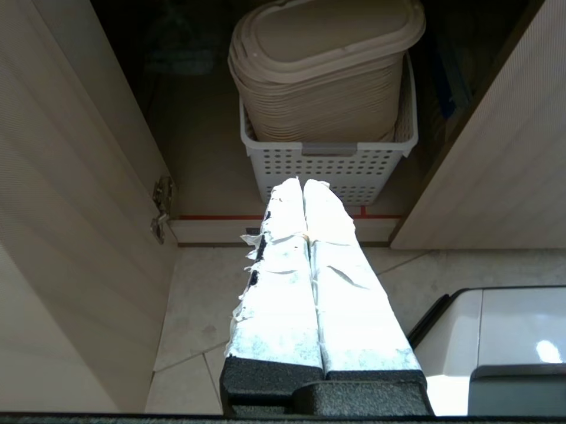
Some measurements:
Prompt: Between point (x=67, y=400) and point (x=286, y=122), which is at greater depth?
Response: point (x=286, y=122)

Prompt: Out of point (x=154, y=181) and point (x=230, y=241), which is closer in?
Response: point (x=154, y=181)

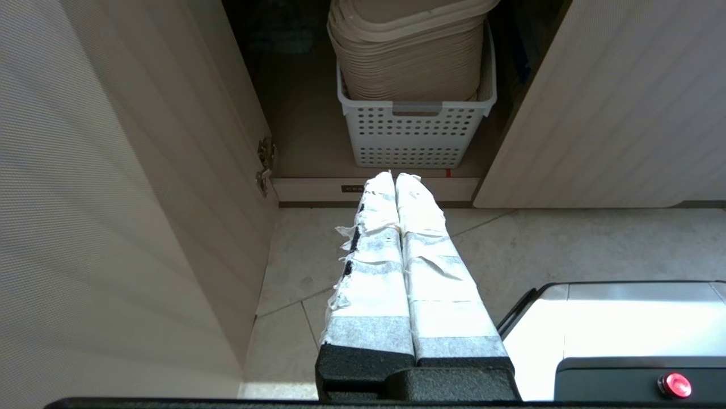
Prompt: Between point (x=700, y=182) and point (x=575, y=57), which is at greater depth?
Response: point (x=700, y=182)

Prompt: Out of point (x=603, y=177) and point (x=38, y=261), which is closer in?
Response: point (x=38, y=261)

